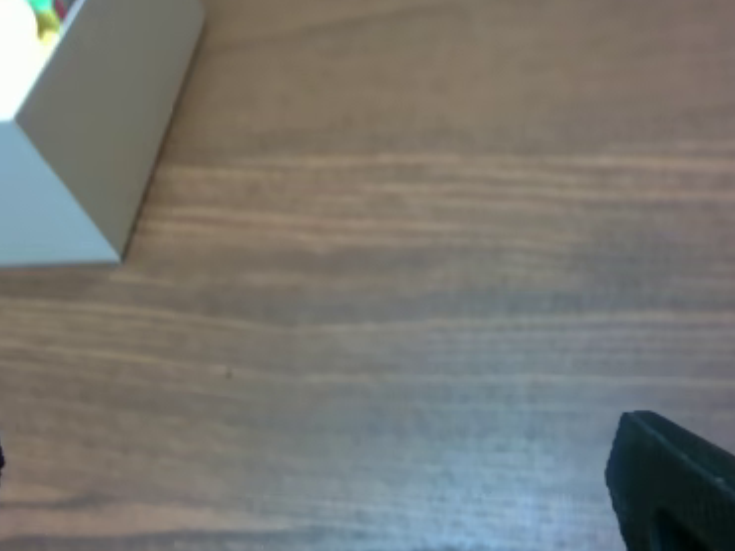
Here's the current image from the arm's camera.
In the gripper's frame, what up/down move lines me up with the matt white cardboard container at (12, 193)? 30 mm down.
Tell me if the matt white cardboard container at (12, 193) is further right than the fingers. No.
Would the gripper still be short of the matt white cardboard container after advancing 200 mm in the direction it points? No.
